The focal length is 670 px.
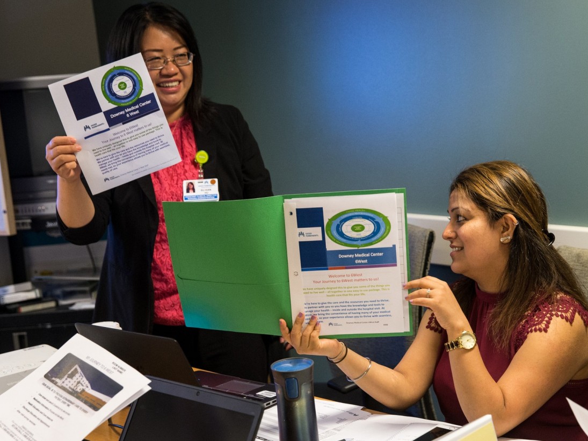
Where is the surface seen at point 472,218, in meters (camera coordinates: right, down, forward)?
(0.42, 0.00, 1.57)

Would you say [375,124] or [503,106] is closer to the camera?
[503,106]

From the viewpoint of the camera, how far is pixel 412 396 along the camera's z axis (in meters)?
1.65

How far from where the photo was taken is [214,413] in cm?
121

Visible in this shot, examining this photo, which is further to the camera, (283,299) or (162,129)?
(162,129)

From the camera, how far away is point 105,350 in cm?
132

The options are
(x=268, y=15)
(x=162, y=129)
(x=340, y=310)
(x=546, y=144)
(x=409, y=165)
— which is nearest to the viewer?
(x=340, y=310)

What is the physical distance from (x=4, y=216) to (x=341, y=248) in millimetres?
2167

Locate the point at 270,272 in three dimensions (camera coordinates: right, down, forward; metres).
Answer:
(-0.05, 0.11, 1.43)

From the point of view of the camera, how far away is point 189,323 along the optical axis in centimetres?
159

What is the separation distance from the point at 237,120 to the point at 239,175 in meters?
0.20

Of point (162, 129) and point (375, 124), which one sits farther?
point (375, 124)

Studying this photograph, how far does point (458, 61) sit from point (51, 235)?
7.30ft

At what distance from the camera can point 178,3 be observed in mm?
3744

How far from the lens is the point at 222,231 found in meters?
1.46

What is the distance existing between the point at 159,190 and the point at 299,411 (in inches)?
40.8

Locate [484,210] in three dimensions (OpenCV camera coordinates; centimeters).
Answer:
(45, -2, 157)

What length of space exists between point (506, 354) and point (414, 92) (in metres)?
1.39

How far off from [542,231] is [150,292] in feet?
3.66

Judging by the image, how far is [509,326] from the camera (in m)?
1.53

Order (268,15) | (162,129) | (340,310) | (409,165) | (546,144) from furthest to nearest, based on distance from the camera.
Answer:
(268,15)
(409,165)
(546,144)
(162,129)
(340,310)

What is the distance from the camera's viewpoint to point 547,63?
7.28ft

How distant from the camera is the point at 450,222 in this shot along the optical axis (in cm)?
162
